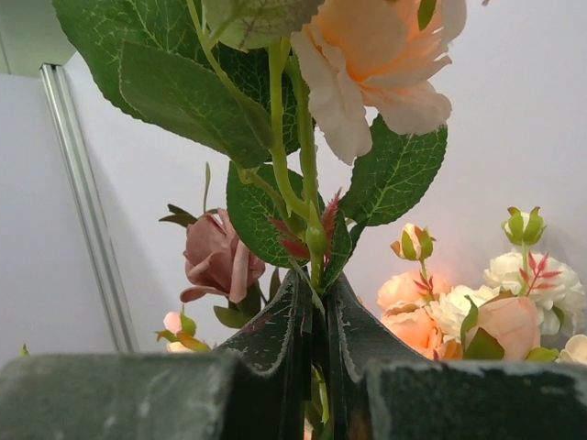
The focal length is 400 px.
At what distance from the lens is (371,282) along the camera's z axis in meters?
0.406

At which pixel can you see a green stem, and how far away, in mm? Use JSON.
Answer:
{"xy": [307, 165], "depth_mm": 106}

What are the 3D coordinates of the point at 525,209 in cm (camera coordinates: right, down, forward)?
(18.9, -0.9, 30.5)

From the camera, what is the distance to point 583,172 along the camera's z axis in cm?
27.6

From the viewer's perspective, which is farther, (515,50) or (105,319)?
(105,319)

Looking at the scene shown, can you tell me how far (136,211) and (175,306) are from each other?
17.6cm

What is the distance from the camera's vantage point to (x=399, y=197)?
0.121 m

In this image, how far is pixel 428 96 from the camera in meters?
0.097

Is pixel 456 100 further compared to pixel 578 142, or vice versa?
pixel 456 100

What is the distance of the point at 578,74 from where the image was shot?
273mm

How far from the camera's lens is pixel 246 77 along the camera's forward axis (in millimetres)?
96

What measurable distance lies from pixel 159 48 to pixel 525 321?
0.137 m

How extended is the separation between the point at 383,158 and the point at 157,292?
649mm

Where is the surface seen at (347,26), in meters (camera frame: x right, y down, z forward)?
(0.012, -0.041, 0.084)

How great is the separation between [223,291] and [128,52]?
11.8 cm

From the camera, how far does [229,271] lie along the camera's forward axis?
18.3cm

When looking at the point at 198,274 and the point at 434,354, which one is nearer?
the point at 198,274

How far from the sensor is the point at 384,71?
9.1 centimetres
